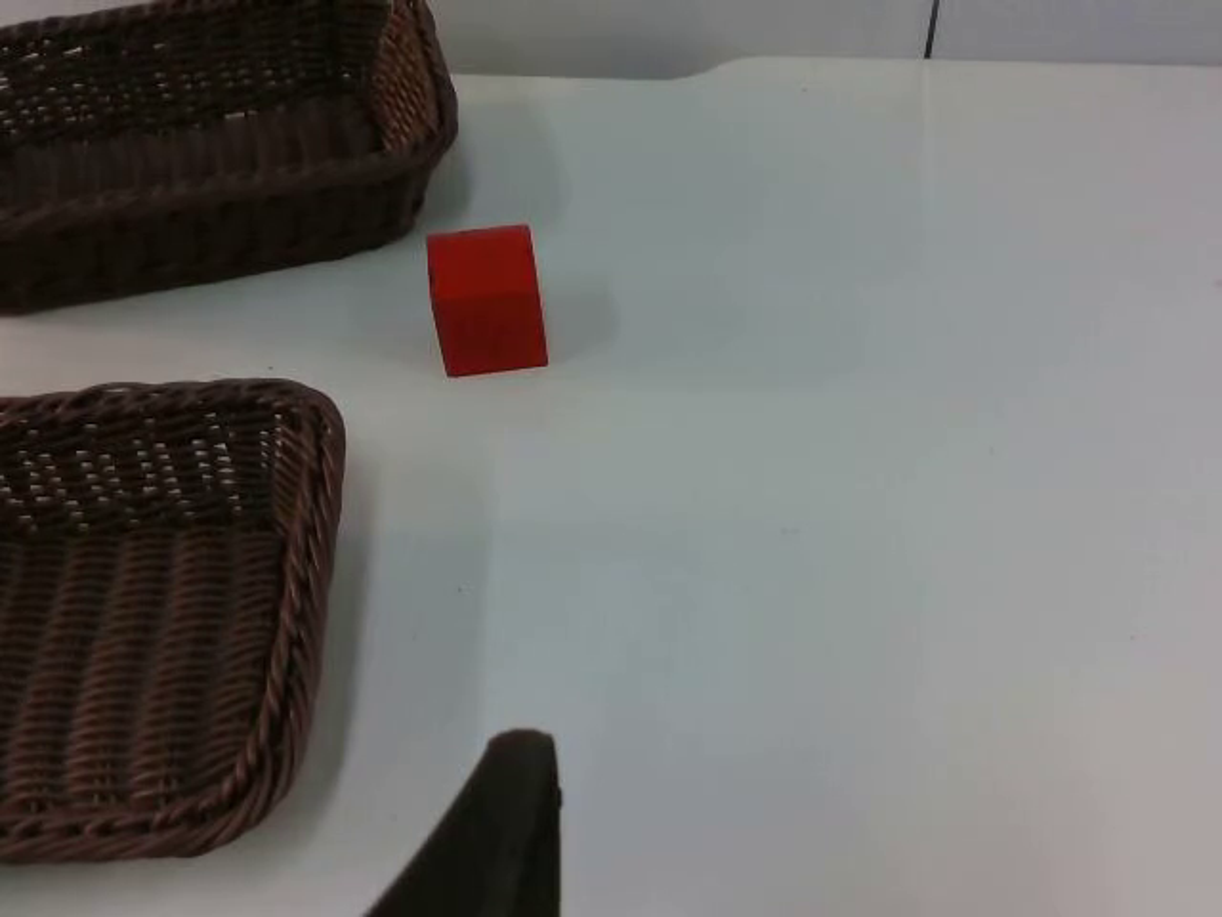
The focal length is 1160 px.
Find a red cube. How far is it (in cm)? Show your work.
Pixel: (485, 298)
Edges: (477, 230), (494, 371)
Size in the image = √((494 − 477)² + (371 − 230)²) = 142 px
True size ≈ 6.6 cm
Depth = focal length × true size / size in the image = 1160 × 6.6 / 142 = 53.9 cm
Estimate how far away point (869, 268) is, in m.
0.594
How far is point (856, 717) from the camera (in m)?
0.430
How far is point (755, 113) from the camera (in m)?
0.689
